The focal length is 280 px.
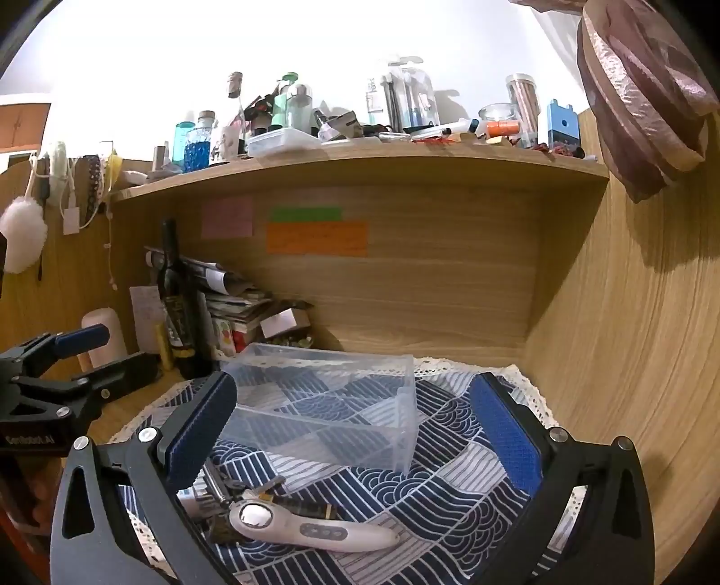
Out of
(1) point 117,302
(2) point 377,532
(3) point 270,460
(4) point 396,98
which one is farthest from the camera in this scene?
(1) point 117,302

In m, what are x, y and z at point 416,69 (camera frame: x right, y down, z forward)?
(0.109, -0.394, 0.348)

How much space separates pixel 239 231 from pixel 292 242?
5.12 inches

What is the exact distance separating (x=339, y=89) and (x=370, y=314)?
0.45 meters

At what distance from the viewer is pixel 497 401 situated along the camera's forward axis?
8.6 cm

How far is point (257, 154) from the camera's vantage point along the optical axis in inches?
10.26

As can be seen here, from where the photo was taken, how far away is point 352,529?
0.625ft

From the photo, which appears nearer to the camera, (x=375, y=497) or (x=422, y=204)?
(x=375, y=497)

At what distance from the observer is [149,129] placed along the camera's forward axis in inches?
21.48

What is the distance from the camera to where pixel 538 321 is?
0.40 m

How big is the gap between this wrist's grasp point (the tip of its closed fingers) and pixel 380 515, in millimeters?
198

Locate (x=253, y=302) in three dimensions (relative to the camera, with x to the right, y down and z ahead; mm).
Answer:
(-177, 7, 474)

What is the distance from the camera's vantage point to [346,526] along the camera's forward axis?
193 millimetres

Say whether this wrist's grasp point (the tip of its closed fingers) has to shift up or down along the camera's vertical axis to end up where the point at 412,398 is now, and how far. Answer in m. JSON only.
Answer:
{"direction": "down", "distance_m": 0.077}

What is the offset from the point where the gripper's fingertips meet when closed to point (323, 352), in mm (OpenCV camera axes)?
(-45, 44, 281)

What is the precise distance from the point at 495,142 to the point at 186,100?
0.76m

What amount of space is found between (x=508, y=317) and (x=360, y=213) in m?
0.34

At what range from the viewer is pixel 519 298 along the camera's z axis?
1.464ft

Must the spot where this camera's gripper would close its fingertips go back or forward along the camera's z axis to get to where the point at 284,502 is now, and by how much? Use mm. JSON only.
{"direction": "forward", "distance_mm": 86}

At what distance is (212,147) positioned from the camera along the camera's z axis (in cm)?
31.7

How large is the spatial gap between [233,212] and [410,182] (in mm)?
365

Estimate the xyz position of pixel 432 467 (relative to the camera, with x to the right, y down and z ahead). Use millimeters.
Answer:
(93, 198, 272)

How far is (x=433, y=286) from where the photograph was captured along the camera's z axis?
483 mm

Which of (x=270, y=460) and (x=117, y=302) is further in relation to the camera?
(x=117, y=302)

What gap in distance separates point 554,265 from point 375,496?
408 mm

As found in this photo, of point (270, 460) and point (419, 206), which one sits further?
point (419, 206)

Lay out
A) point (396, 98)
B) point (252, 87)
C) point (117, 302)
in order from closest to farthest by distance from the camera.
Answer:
point (396, 98)
point (117, 302)
point (252, 87)
